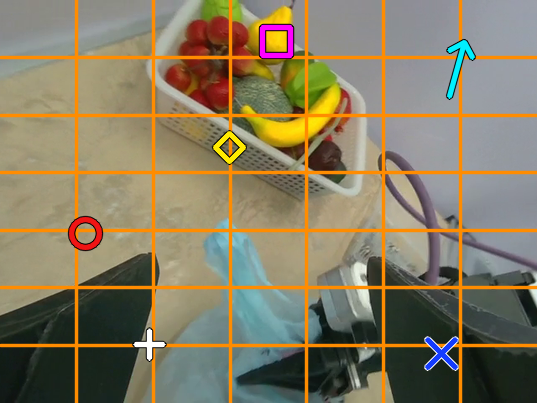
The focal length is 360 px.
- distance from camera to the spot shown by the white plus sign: 403 mm
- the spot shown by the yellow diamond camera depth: 530 mm
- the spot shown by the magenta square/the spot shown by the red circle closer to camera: the spot shown by the red circle
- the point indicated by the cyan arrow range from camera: 643 mm
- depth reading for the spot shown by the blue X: 81 mm
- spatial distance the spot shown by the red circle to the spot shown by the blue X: 423 mm
